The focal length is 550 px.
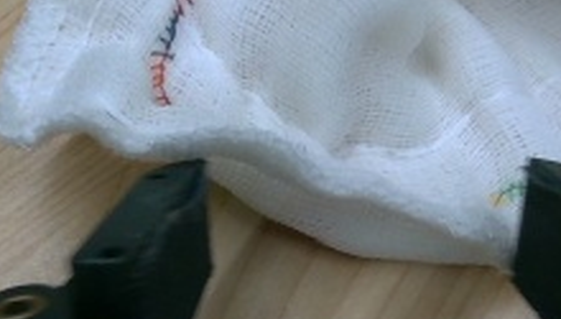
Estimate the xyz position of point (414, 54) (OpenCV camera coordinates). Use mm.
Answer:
(28, -21, 115)

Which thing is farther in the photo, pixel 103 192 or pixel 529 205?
pixel 103 192

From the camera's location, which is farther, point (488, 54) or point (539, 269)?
point (488, 54)

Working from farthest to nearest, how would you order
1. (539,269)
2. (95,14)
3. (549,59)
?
(549,59) > (95,14) > (539,269)

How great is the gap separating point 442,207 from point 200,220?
1.67 inches

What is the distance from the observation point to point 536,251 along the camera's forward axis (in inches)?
3.37

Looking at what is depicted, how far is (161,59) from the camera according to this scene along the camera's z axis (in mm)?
104

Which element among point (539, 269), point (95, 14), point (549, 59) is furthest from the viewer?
point (549, 59)

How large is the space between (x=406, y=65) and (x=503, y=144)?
0.083 ft

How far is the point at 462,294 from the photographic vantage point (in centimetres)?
11.1

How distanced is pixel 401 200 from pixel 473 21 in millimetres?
48

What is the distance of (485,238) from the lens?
3.79 inches

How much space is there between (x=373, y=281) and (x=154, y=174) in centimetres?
5.0

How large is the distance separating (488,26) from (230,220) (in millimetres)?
71

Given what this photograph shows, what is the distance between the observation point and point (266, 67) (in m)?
0.106

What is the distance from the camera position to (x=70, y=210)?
117mm

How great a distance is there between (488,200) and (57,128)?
79 millimetres

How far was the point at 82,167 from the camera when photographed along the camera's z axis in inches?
4.79

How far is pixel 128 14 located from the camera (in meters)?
0.106

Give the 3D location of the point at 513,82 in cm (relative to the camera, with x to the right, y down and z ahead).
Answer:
(5.0, -1.6, 11.6)

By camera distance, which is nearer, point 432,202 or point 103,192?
point 432,202

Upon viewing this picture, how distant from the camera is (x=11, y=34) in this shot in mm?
138

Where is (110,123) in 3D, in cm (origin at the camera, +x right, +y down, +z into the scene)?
(-2.8, -0.6, 9.7)
